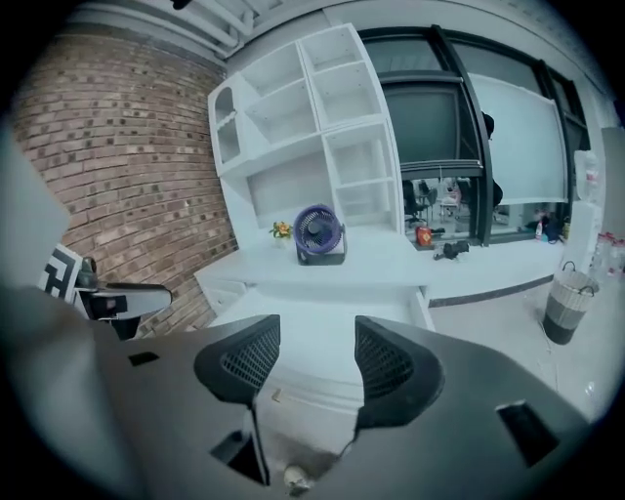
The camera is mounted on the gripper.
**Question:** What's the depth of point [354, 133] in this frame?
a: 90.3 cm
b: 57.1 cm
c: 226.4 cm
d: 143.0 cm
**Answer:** b

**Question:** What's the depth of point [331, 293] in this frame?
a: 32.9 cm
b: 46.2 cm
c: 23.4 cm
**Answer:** b

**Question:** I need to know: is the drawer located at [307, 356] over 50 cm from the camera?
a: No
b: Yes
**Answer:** a

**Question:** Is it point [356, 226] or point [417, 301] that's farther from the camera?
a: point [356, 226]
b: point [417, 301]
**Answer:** a

